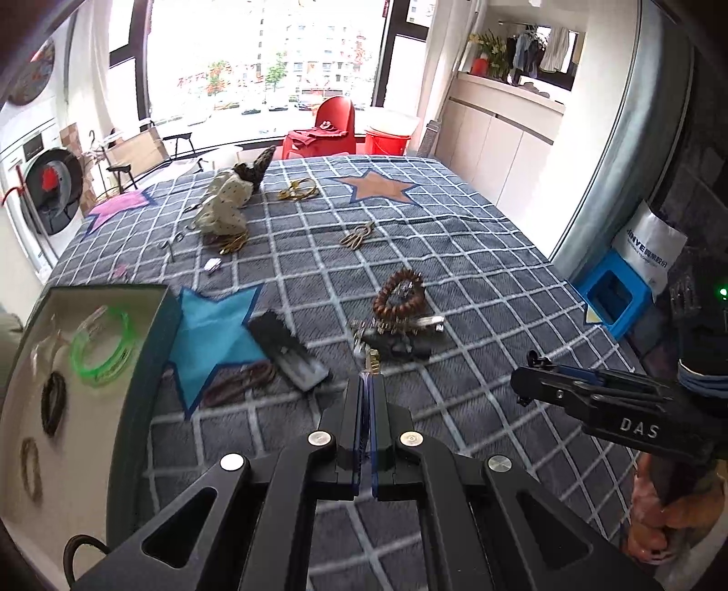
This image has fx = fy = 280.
The Euclidean distance from the small gold-coloured ornament at column 372, row 362 to the grey checked blanket at column 455, row 255 measures 216mm.
Relative to the camera, the grey checked blanket at column 455, row 255 sits at a depth of 319mm.
The small gold-coloured ornament at column 372, row 362 has a depth from the camera of 155mm.
As for pixel column 269, row 389 and pixel column 429, row 135, the farther away is pixel column 429, row 135.
